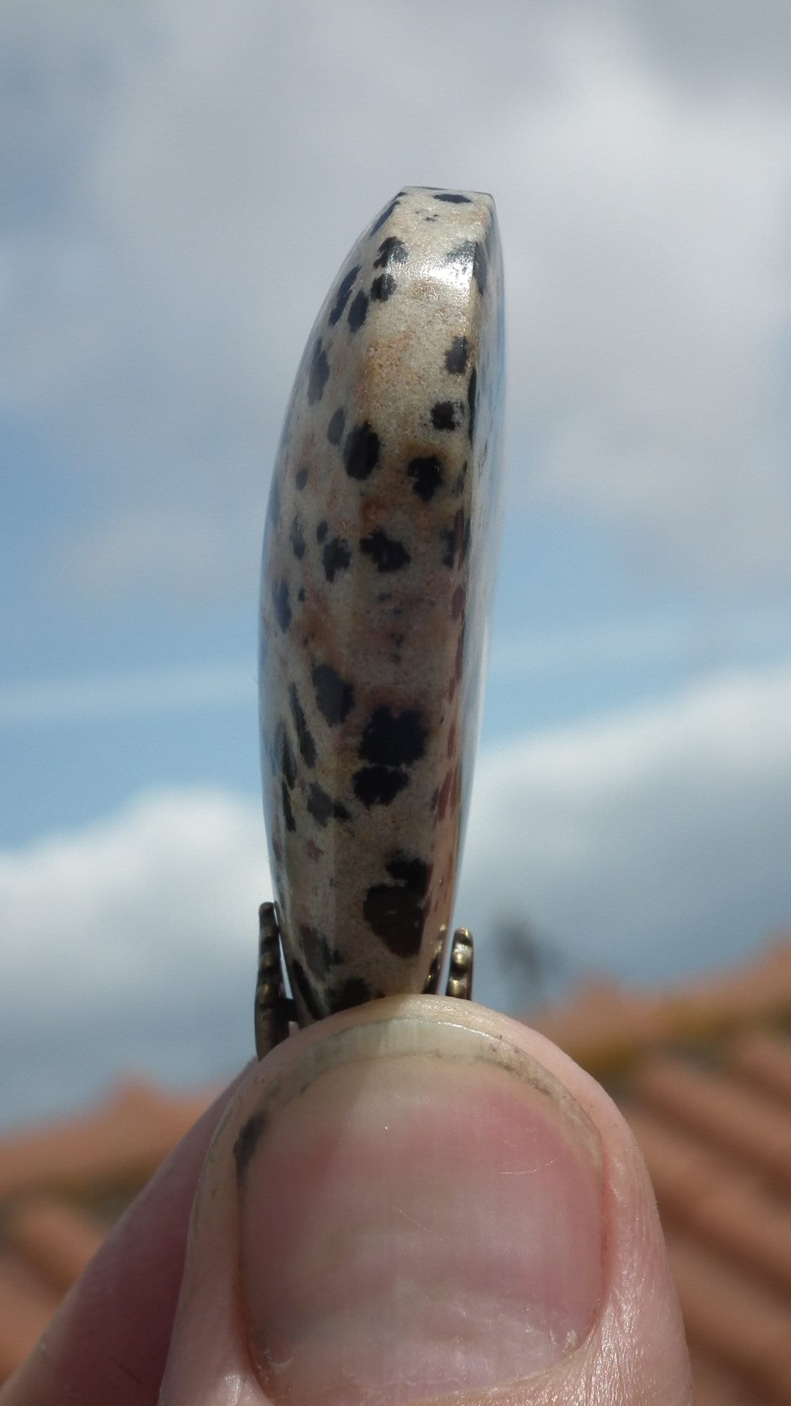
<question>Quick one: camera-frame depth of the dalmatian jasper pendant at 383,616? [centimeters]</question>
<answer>7.6 centimeters</answer>
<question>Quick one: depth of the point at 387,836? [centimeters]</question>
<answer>8.0 centimeters</answer>
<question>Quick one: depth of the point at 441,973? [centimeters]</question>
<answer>8.8 centimeters</answer>
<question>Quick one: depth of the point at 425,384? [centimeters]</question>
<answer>7.4 centimeters</answer>
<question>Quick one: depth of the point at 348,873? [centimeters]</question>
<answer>8.1 centimeters</answer>
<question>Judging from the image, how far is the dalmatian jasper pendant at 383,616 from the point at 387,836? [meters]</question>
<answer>0.011 meters</answer>
